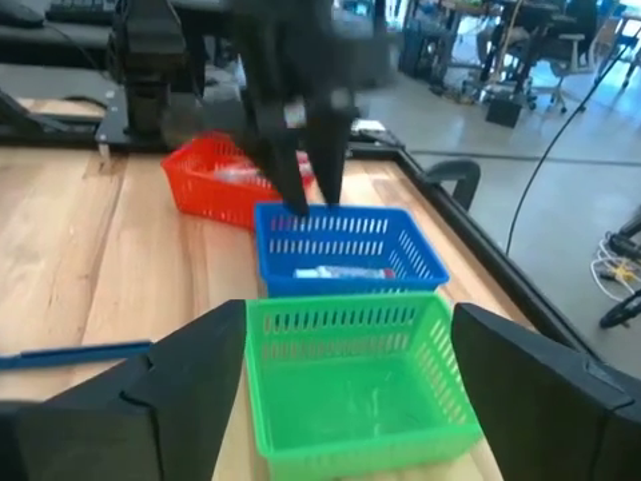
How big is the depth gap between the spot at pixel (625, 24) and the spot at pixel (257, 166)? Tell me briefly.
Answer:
By about 419.9 cm.
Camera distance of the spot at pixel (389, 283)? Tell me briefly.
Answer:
About 33.9 cm from the camera.
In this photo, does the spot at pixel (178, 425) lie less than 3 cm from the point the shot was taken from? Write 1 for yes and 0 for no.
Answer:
0
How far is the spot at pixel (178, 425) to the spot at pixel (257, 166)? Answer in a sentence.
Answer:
It's about 26.4 cm.
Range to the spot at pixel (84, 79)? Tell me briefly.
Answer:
Somewhere near 81.1 cm.
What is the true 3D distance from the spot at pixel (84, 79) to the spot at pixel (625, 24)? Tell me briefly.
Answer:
Around 555.1 cm, point to point.
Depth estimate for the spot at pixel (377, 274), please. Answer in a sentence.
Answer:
The depth is 41.2 cm.
